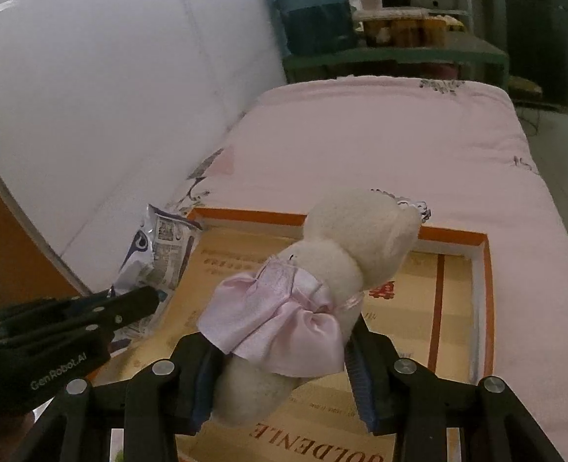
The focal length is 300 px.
Operator: How far is point 194,410 from where the picture was taken? A rough figure will do.
Robot: approx. 65 mm
Operator: How far into the scene is point 438,207, counting from the camera? A rough figure will do.
Robot: approx. 292 mm
Operator: Compare point 510,316 with point 352,349: which one is closer to the camera?
Robot: point 352,349
Operator: Can you tell me whether point 387,47 or point 78,254 is closer to the camera?
Robot: point 78,254
Operator: please estimate depth for point 501,87
A rough figure will do.
Robot: approx. 793 mm
